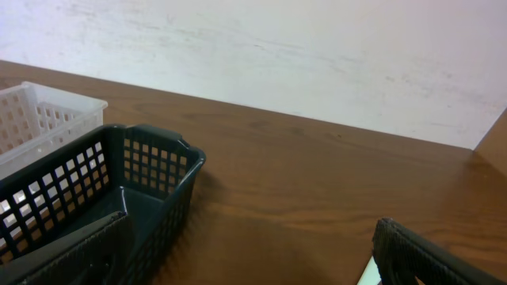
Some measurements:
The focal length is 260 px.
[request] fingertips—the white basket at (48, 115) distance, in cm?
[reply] 35.2
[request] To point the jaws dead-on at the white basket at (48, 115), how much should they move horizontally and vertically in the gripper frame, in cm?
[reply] left: 26.0, down: 3.3
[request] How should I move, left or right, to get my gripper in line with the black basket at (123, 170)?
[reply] left
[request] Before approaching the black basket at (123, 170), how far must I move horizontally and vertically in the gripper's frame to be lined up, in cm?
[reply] left: 15.8, down: 9.2
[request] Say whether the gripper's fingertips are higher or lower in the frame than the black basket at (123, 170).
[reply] lower
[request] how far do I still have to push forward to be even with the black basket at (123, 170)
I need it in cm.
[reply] 19.8
